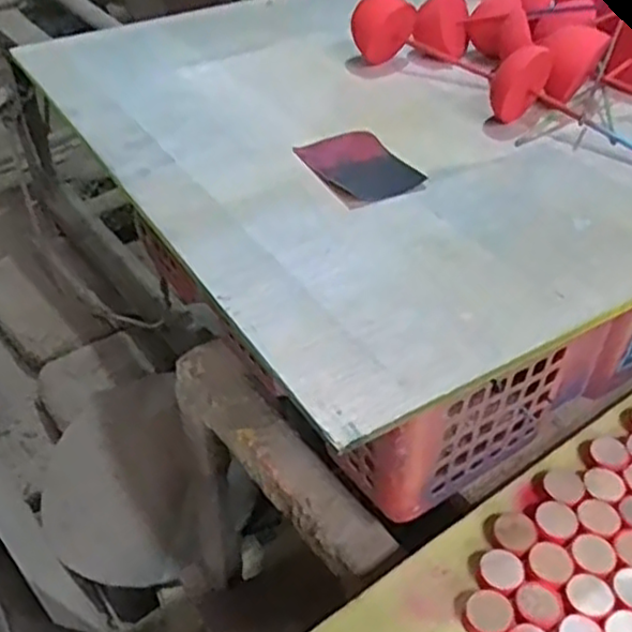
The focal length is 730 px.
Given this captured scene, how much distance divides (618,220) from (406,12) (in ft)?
0.62

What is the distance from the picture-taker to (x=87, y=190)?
1.49 meters

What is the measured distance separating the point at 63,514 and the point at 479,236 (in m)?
0.91

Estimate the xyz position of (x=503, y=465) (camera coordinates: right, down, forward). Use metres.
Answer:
(0.110, 0.087, 0.425)

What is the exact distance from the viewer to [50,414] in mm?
1236

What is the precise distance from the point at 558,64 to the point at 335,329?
0.21 m

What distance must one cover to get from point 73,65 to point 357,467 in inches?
11.90

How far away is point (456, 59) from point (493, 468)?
0.818ft

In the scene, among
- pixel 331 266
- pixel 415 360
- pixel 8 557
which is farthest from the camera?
pixel 8 557

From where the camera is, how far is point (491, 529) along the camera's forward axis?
15.02 inches

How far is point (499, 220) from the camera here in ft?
1.02

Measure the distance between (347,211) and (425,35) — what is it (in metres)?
0.19

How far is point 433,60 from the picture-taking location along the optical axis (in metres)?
0.45

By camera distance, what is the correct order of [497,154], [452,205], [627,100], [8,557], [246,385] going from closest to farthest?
[452,205] < [497,154] < [627,100] < [246,385] < [8,557]

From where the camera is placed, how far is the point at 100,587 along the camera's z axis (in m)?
0.98

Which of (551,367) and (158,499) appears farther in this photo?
(158,499)

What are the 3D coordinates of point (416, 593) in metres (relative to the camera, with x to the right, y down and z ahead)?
(0.050, 0.139, 0.363)

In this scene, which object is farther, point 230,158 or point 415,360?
point 230,158

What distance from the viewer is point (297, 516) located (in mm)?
434

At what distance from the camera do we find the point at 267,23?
1.670 feet

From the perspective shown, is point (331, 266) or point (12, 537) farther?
point (12, 537)

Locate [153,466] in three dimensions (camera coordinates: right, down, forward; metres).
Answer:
(-0.223, 0.207, 1.008)

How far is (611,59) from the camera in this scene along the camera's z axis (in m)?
0.39
